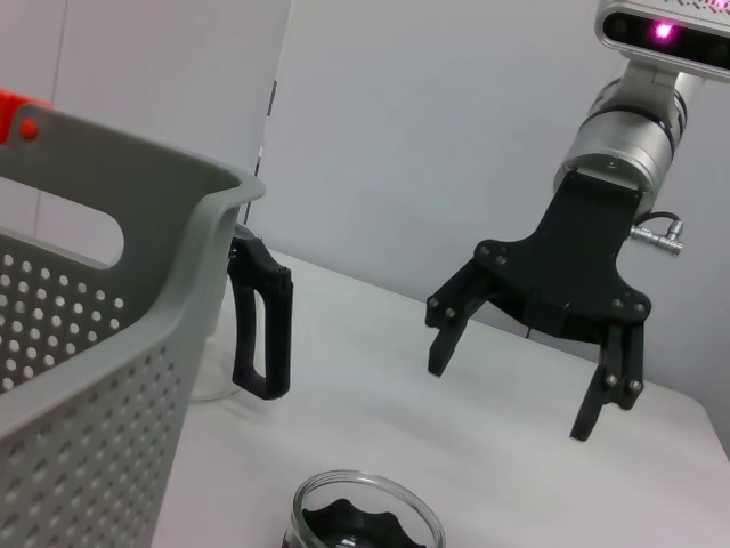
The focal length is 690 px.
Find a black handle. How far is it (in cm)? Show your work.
Pixel: (254, 271)
Edge pixels: (260, 240), (260, 397)
Size in the image = 397 − 240 = 157 px
True size ≈ 11.0 cm
Depth = focal length × true size / size in the image = 690 × 11.0 / 157 = 48.3 cm
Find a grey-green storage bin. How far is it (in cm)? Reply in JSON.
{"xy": [95, 434], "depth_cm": 20.0}
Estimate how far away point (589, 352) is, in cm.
84.1
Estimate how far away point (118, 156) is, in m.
0.302
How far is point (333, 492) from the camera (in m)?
0.428
